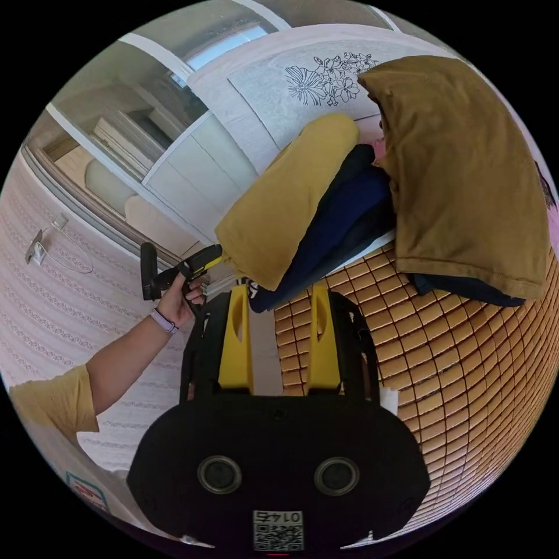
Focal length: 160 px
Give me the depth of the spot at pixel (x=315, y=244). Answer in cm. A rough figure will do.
20 cm
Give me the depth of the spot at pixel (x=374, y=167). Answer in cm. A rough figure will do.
15 cm
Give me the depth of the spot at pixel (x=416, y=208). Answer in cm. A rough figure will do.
11 cm
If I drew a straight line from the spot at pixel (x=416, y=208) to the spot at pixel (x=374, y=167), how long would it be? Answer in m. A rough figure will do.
0.08 m
